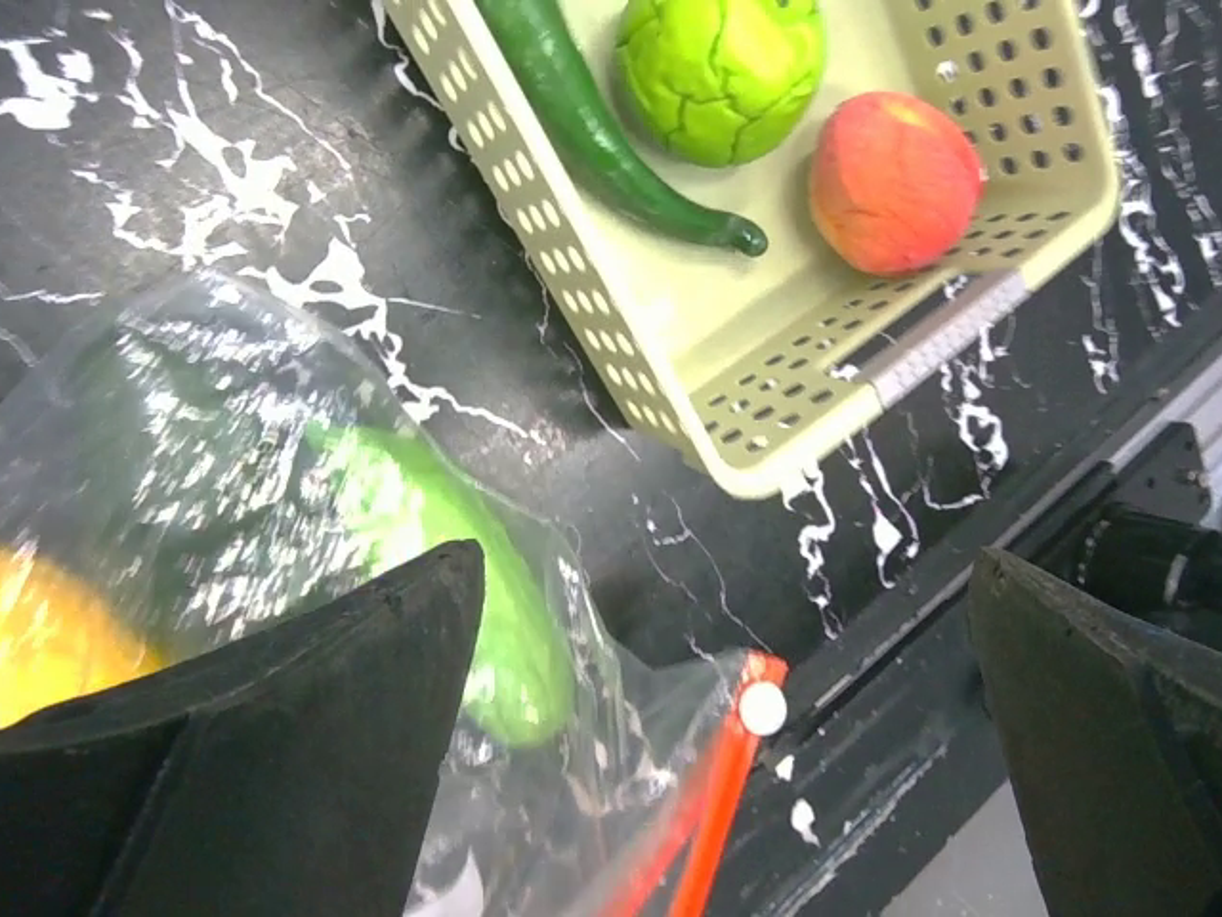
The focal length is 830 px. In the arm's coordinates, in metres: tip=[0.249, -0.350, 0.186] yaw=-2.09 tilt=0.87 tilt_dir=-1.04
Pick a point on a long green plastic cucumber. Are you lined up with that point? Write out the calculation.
Long green plastic cucumber: pixel (623, 176)
Spot straight below the gripper: (483, 452)
Gap right in the image ≈ 0.044 m
Gap up in the image ≈ 0.095 m
Image right, in the arm's axes = (cos(yaw), sin(yaw)) = (cos(-2.09), sin(-2.09)) = (-0.496, -0.868)
Image up, in the arm's axes = (-sin(yaw), cos(yaw)) = (0.868, -0.496)
Move = gap right · image right + gap up · image up = 0.044 · (-0.496, -0.868) + 0.095 · (0.868, -0.496) = (0.061, -0.085) m
New position = tip + move = (0.249, -0.350) + (0.061, -0.085) = (0.310, -0.435) m
Distance to move = √(0.061² + (-0.085)²) = 0.105 m
Lined up (within 0.02 m)? 0.105 ≥ 0.02, so no
